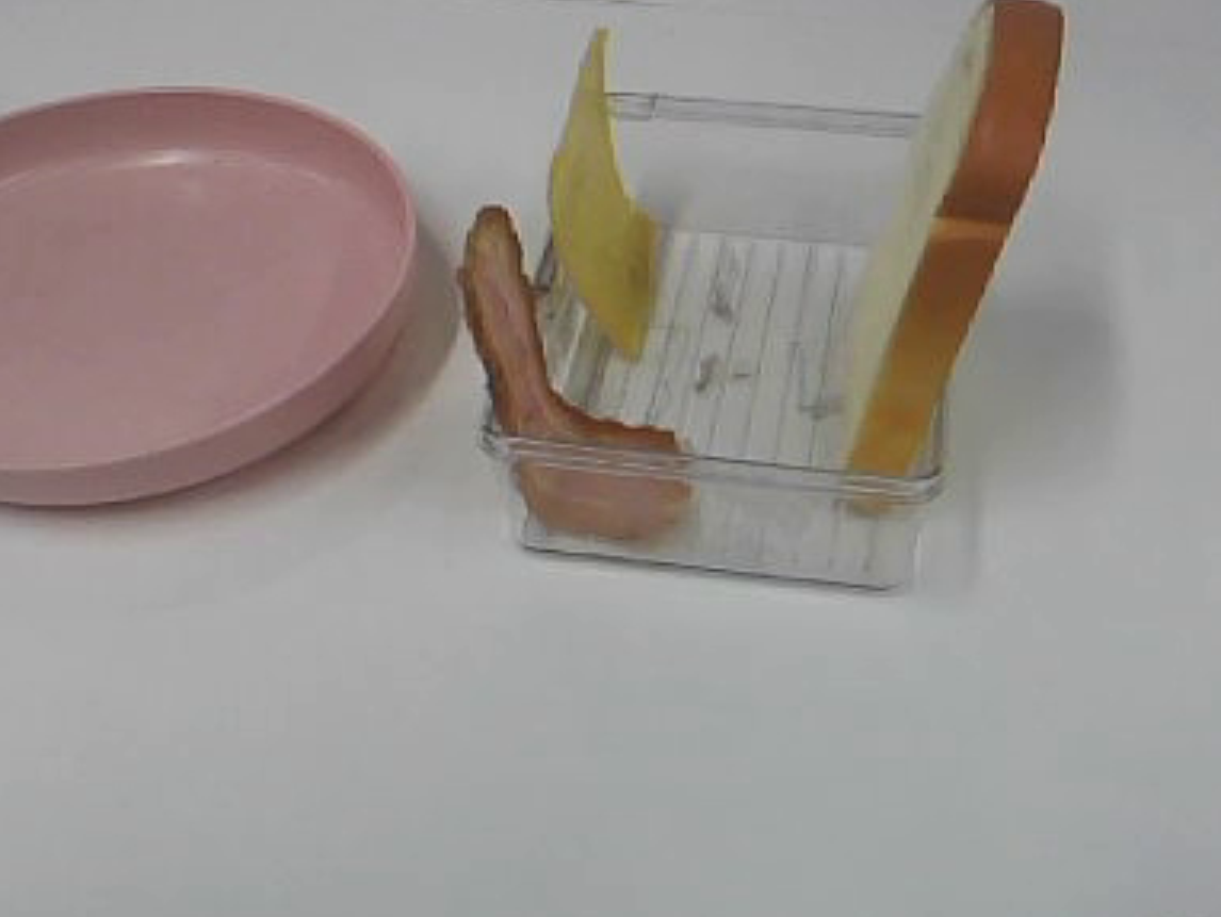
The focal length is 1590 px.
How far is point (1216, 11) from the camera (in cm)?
69.1
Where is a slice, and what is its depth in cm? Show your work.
Pixel: (979, 145)
Edges: (857, 467), (1032, 0)
Apparent size = √((1032 - 857)² + (467 - 0)²) = 499 px
Real size ≈ 13.2 cm
Distance from the camera = focal length × real size / apparent size = 1590 × 13.2 / 499 = 42.1 cm
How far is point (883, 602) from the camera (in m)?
0.474
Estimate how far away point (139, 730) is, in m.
0.447
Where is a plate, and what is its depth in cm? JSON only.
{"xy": [107, 298], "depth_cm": 56.1}
